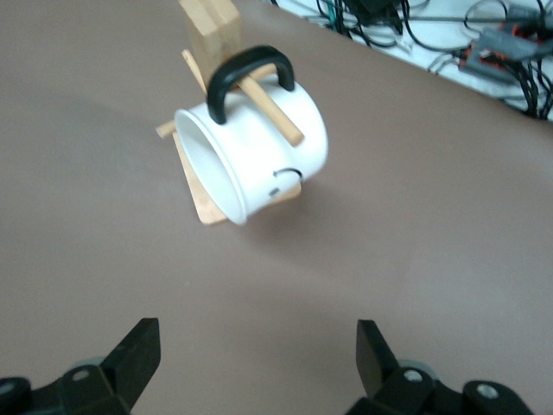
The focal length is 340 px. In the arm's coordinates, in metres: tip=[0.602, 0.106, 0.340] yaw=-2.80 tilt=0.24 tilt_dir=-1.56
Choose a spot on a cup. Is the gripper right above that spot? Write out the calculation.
Cup: at (258, 147)
Going straight down, the gripper lands at: (255, 284)
Error right in the picture ≈ 0.001 m
Error up in the picture ≈ 0.114 m
Picture right, in the arm's axes = (cos(yaw), sin(yaw)) = (cos(-2.80), sin(-2.80)) = (-0.942, -0.335)
Picture up, in the arm's axes = (-sin(yaw), cos(yaw)) = (0.335, -0.942)
Move = error right × picture right + error up × picture up = 0.001 × (-0.942, -0.335) + 0.114 × (0.335, -0.942) = (0.037, -0.108) m
Target = tip + move = (0.602, 0.106) + (0.037, -0.108) = (0.639, -0.002) m
Length of the move = √(0.037² + (-0.108)²) = 0.114 m
Lined up (within 0.02 m)? 0.114 ≥ 0.02, so no
